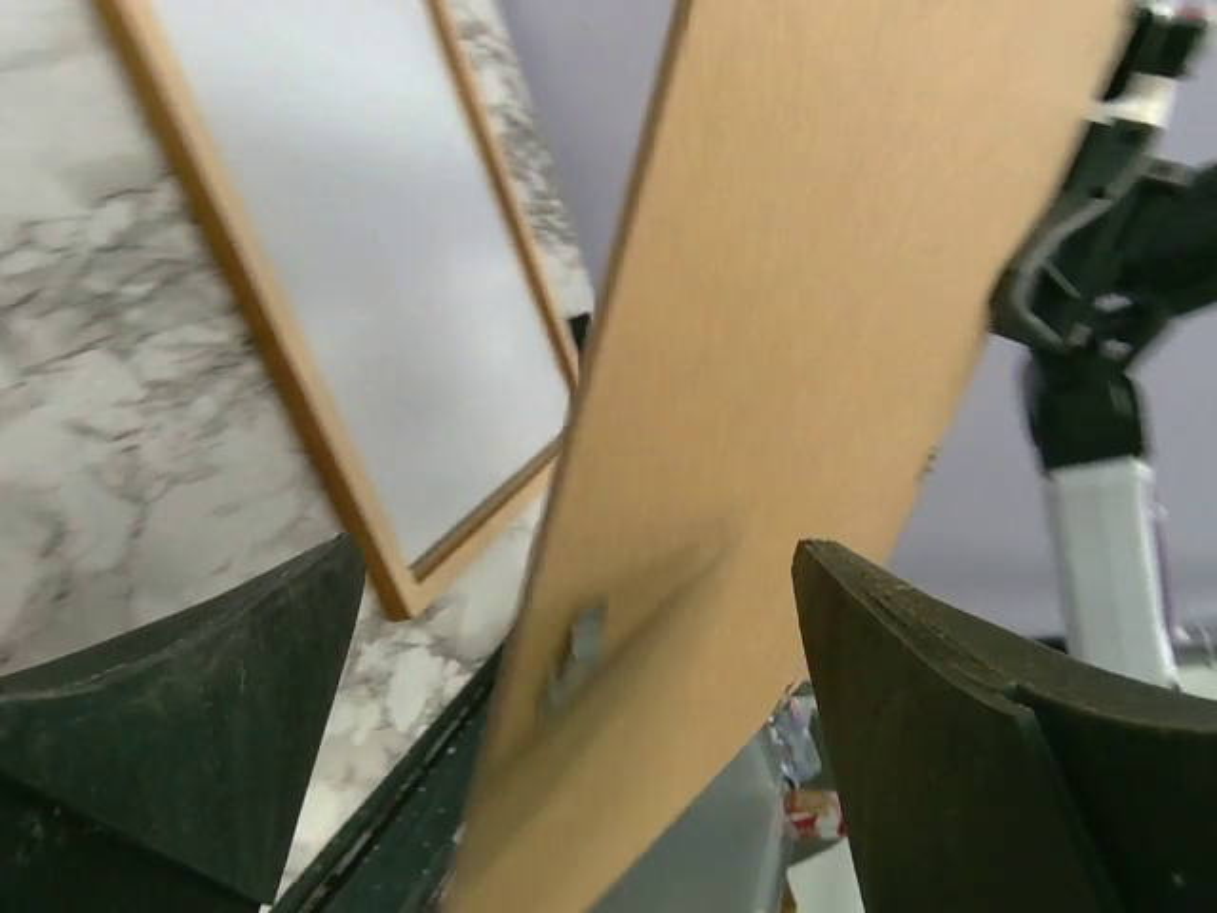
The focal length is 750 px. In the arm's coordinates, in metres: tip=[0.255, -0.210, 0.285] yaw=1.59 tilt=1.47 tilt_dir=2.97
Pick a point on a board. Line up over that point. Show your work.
Board: pixel (850, 160)
Where the gripper would land: (581, 559)
Error right in the picture ≈ -0.024 m (measured parallel to the ground, though from here the point appears right of the landing spot)
Error up in the picture ≈ 0.051 m
Picture right, in the arm's axes = (cos(yaw), sin(yaw)) = (cos(1.59), sin(1.59)) = (-0.019, 1.000)
Picture up, in the arm's axes = (-sin(yaw), cos(yaw)) = (-1.000, -0.019)
Move = error right * picture right + error up * picture up = -0.024 * (-0.019, 1.000) + 0.051 * (-1.000, -0.019) = (-0.051, -0.025) m
Target = tip + move = (0.255, -0.210) + (-0.051, -0.025) = (0.204, -0.235) m
Distance to move = sqrt((-0.051)^2 + (-0.025)^2) = 0.057 m
Already lined up (within 0.02 m)? 0.057 >= 0.02, so no
